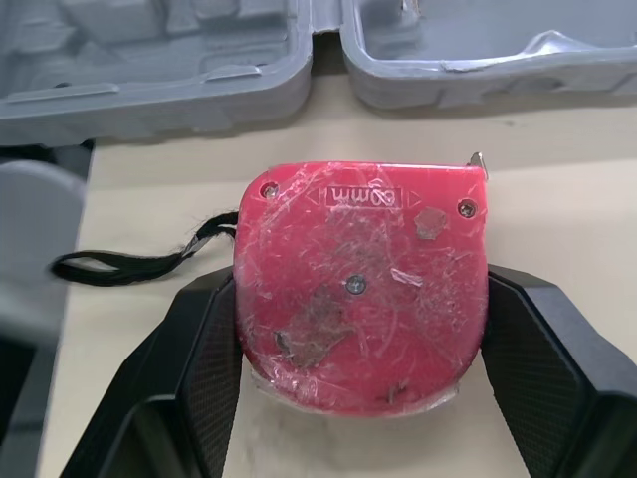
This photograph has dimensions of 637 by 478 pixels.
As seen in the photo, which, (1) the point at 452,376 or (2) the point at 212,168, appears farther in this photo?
(2) the point at 212,168

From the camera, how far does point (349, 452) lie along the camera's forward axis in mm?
95

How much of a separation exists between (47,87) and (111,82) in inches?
0.90

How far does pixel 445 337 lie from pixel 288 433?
1.86 inches

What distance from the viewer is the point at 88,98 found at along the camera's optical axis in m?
0.111

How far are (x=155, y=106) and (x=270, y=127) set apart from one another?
35 mm

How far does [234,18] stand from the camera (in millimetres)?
127

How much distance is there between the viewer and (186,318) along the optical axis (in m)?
0.073

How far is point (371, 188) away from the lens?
0.089 meters

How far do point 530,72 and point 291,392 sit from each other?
102mm

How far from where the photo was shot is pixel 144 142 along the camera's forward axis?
132mm

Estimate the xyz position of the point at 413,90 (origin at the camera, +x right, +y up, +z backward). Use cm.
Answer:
(2.6, 4.2, -10.9)

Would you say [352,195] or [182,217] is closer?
[352,195]

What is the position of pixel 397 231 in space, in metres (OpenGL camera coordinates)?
(0.017, 0.002, -0.087)

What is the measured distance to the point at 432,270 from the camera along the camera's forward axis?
8.5cm

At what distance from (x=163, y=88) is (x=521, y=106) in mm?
108

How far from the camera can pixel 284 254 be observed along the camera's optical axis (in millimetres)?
87

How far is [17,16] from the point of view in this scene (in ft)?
0.454

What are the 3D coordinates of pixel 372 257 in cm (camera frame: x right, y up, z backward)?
(1.2, -0.4, -8.6)

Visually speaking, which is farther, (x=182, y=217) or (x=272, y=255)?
(x=182, y=217)

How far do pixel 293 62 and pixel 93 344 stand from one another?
0.322 ft
